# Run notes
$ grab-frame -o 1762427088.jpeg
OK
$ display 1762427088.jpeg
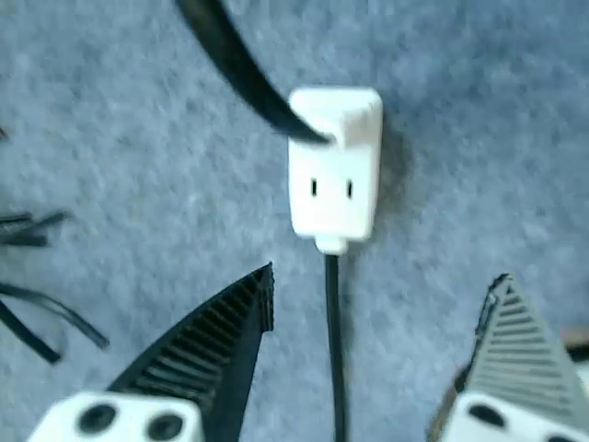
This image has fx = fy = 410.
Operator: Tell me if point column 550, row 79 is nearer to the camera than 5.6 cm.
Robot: No.
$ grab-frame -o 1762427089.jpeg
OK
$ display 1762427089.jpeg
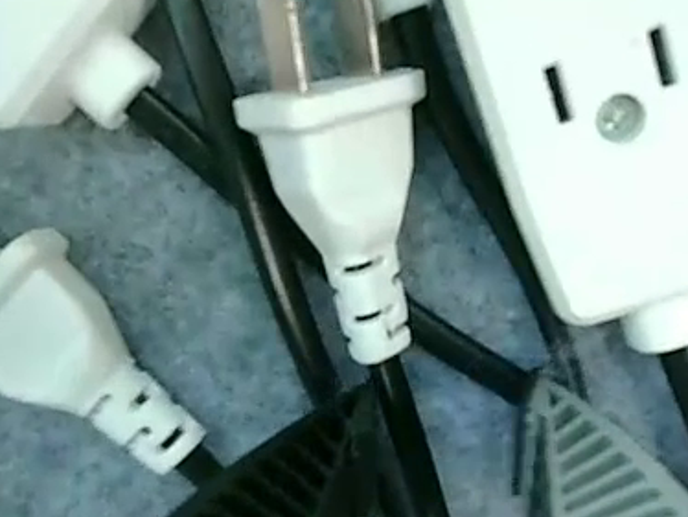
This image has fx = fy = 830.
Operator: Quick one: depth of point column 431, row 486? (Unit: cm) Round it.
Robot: 14 cm.
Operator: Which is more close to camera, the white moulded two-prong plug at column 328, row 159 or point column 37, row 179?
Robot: The white moulded two-prong plug at column 328, row 159.
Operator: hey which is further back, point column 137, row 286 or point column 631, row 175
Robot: Point column 137, row 286.
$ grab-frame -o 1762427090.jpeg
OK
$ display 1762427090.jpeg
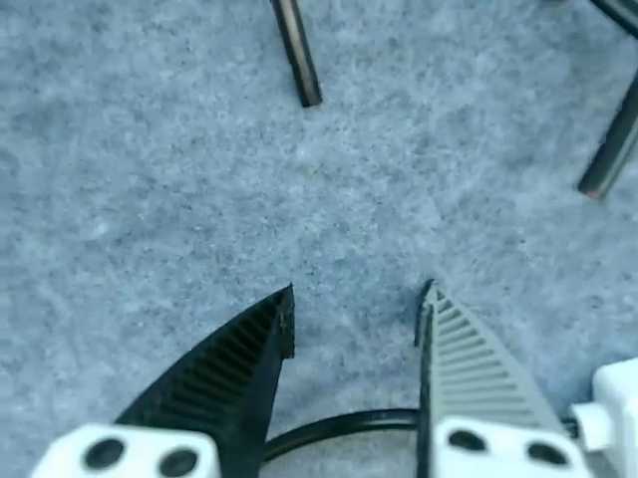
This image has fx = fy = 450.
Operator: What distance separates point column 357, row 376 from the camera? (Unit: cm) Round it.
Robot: 13 cm.
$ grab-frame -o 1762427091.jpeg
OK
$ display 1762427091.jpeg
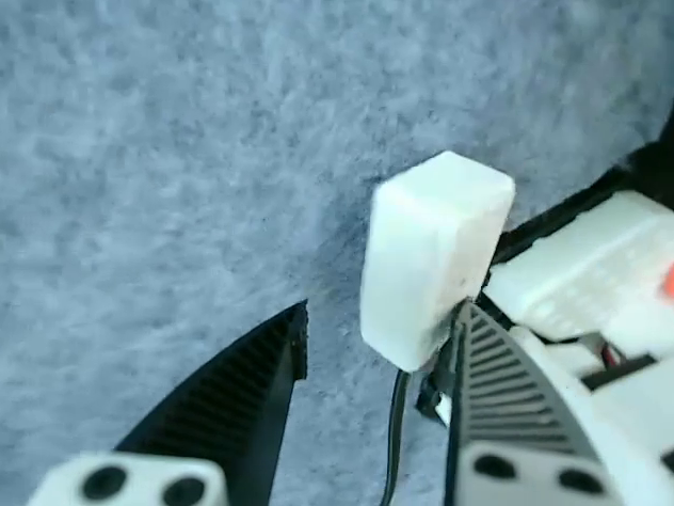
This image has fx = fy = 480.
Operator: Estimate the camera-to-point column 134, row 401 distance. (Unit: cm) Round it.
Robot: 14 cm.
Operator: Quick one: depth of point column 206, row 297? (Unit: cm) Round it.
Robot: 13 cm.
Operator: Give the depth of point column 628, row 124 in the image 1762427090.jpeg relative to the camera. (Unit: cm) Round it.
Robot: 8 cm.
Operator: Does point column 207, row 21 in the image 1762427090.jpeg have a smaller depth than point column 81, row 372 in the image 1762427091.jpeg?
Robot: Yes.
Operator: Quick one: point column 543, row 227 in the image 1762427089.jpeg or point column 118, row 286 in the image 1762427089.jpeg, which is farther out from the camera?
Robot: Point column 118, row 286 in the image 1762427089.jpeg.
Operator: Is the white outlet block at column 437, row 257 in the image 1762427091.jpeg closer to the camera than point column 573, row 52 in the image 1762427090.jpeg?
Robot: No.
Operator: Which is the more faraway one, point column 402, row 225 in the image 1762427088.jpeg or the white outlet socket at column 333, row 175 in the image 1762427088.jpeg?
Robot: Point column 402, row 225 in the image 1762427088.jpeg.
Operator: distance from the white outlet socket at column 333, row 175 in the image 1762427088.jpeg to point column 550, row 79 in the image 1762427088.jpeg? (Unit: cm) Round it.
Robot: 8 cm.
